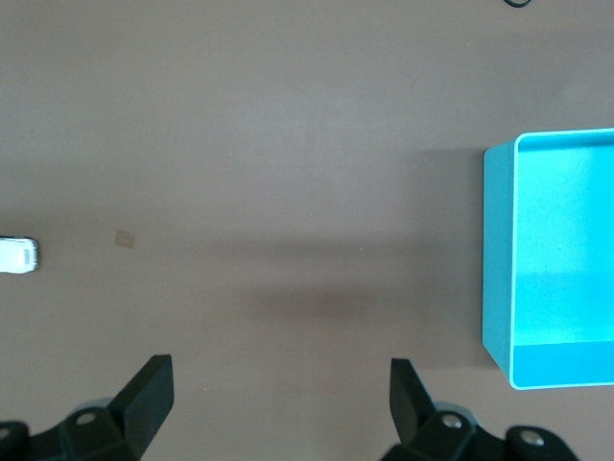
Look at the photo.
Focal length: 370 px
- distance camera to the spot at (38, 216): 55.3 cm.
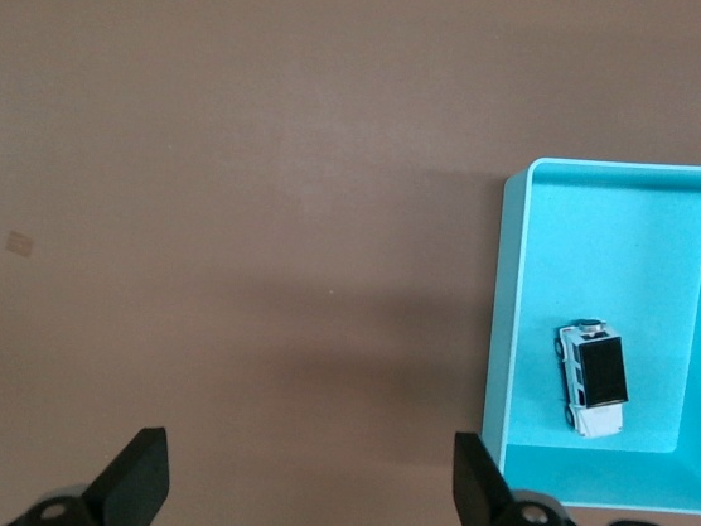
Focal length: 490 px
- distance camera to the spot at (131, 430): 56.4 cm.
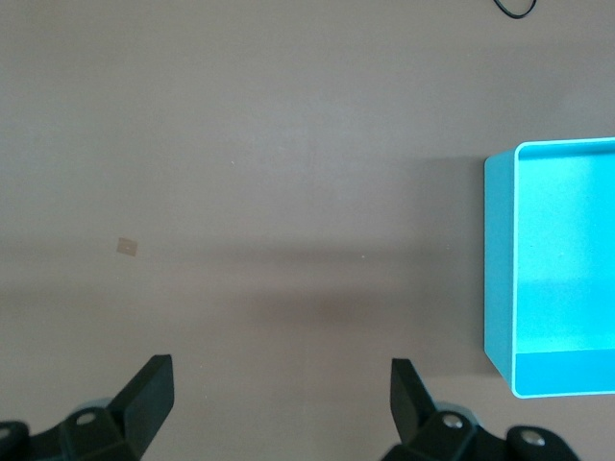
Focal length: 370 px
- distance camera to the spot at (81, 331): 57.6 cm.
